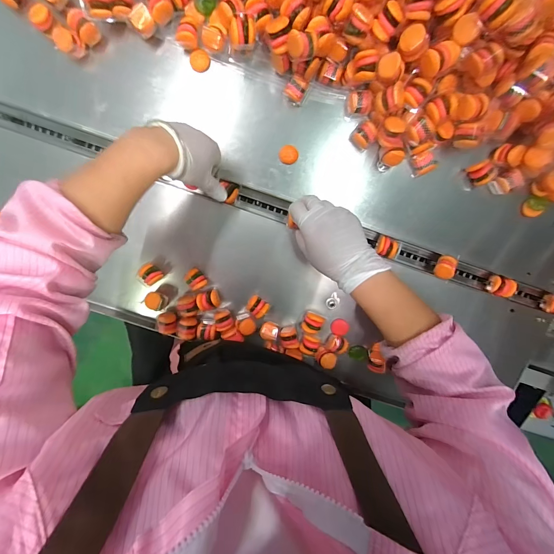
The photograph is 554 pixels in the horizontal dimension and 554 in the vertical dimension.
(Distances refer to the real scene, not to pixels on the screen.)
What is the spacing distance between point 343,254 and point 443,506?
246mm

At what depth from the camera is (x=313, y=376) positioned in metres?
0.333

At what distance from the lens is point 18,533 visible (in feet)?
0.511

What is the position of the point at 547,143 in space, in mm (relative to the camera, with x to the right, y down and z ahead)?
(358, -177, 382)

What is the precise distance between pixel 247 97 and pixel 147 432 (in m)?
0.471

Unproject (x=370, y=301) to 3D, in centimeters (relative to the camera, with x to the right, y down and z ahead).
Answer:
(11.8, 3.1, 36.5)

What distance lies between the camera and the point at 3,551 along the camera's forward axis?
149mm

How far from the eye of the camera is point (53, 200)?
0.849ft

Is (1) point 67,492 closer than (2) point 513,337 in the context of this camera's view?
Yes

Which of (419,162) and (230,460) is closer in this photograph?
(230,460)

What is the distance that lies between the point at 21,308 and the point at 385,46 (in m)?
0.491

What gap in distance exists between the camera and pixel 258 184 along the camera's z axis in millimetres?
447

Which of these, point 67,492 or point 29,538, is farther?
point 67,492

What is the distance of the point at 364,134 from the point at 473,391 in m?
0.354

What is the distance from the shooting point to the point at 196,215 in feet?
1.553

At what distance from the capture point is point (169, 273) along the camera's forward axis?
18.74 inches

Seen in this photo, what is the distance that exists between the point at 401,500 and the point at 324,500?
7.9cm

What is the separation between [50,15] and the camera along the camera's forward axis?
0.393 meters

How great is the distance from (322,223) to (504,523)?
0.305m

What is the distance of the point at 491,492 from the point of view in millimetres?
231

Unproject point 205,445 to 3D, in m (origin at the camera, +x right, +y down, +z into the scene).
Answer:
(-0.056, 0.133, 0.228)

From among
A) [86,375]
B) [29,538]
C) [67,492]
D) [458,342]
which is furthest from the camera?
[86,375]

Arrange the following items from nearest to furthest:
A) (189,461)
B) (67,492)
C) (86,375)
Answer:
(67,492) < (189,461) < (86,375)
